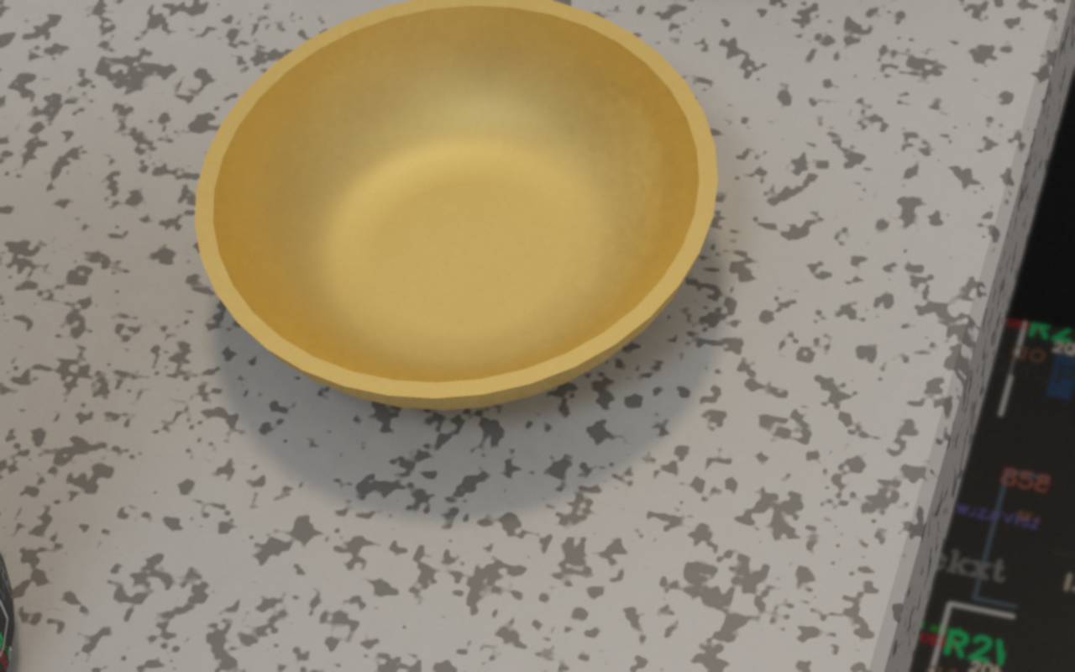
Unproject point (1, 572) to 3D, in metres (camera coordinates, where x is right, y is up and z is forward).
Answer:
(-0.082, -0.036, 0.490)

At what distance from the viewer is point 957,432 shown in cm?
51.7

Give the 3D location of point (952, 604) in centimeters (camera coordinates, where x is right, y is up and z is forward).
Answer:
(17.9, -11.6, 137.3)

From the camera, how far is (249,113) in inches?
20.96

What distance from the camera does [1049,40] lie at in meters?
0.555

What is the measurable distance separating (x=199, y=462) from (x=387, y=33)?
0.269 ft

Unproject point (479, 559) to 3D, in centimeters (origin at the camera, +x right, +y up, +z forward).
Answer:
(-0.9, -3.5, 50.1)

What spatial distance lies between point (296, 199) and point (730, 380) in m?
0.081

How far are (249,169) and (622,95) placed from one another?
2.52 inches

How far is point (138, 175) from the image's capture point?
0.556 metres

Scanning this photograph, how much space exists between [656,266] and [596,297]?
1.2cm

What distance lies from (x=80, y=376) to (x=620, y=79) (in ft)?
0.338

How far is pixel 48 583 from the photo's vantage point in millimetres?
506

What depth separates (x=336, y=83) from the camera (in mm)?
543

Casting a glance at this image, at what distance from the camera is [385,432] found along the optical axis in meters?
0.517

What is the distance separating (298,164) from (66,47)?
62mm

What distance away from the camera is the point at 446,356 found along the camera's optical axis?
0.520 meters

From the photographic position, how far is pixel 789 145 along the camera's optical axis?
0.546 metres
